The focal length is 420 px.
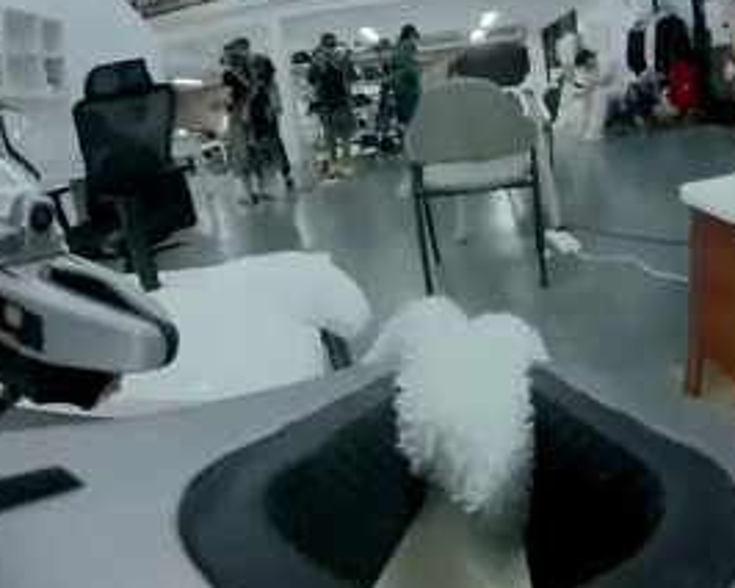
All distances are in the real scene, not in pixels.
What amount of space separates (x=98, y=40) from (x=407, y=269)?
3.968 metres

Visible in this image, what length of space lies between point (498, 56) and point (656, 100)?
146.59 inches

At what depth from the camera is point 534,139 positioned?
1293 millimetres

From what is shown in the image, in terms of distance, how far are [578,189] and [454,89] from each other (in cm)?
175.6

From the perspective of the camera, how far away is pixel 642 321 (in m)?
1.118

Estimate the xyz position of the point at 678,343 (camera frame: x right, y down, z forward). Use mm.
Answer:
(831, 193, 982)

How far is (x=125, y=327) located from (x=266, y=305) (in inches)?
15.49

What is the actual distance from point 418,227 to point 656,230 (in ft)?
3.675

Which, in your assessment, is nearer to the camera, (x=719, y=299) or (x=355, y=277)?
(x=719, y=299)

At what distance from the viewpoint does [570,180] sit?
8.906ft

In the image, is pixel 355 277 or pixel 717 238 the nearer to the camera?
pixel 717 238

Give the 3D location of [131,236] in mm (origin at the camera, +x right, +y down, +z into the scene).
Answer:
(-451, -87, 781)

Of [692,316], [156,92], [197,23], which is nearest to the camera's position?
[692,316]

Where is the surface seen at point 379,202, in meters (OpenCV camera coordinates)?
(0.084, -0.699, 3.235)

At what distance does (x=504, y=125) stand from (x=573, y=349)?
2.414 feet

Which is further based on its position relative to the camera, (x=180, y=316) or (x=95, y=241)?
(x=95, y=241)

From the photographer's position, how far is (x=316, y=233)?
2768 millimetres

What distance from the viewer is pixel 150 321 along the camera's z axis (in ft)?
0.735

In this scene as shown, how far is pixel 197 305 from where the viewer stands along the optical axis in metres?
0.702

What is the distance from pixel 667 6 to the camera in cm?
358.8

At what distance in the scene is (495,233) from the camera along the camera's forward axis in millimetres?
2105

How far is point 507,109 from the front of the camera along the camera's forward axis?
1179mm

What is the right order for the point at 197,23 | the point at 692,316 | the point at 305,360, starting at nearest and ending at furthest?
the point at 305,360 < the point at 692,316 < the point at 197,23
